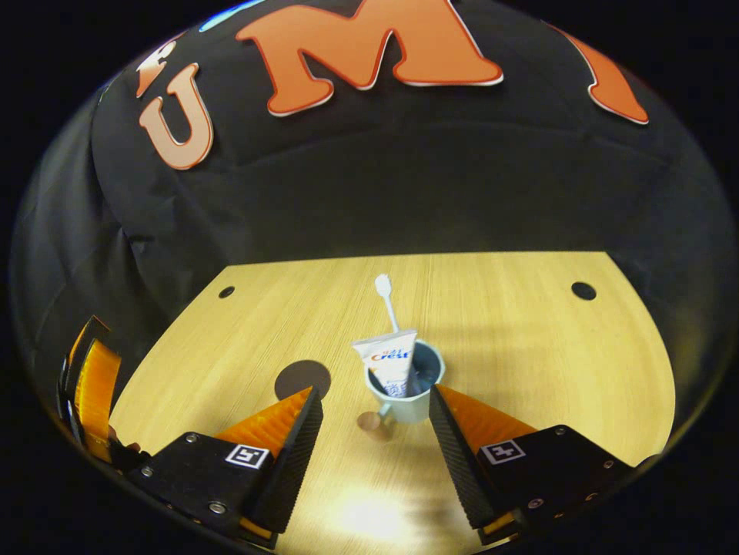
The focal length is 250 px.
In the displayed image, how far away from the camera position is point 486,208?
42.9 cm

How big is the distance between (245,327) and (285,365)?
16.8 centimetres

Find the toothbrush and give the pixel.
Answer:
[385, 293]

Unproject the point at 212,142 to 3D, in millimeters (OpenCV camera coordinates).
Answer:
(-342, -355, 411)

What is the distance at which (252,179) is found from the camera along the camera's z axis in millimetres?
489

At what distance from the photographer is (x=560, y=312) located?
0.334 meters

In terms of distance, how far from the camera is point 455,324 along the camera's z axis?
0.375 m

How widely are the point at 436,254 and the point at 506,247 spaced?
0.528ft

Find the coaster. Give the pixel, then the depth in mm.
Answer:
(302,378), 339 mm

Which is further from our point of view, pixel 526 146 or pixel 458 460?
pixel 526 146

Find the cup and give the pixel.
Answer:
[406,388]

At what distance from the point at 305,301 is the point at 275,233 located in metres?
0.238

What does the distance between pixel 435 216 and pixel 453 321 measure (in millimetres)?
234

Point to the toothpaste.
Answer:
(389, 362)

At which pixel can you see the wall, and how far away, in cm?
(414, 193), 44.7 cm

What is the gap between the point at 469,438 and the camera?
0.077m

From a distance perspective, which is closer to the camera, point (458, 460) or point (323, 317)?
point (458, 460)

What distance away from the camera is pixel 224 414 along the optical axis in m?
0.290

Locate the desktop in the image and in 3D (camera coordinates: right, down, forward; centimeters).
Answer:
[530,339], at (24.0, 9.7, 31.2)

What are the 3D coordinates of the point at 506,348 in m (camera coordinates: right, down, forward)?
(0.198, 0.109, 0.312)

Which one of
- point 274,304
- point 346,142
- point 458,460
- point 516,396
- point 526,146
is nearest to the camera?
point 458,460

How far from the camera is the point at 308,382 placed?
0.330 m

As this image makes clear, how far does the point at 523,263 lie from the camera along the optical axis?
1.508 feet
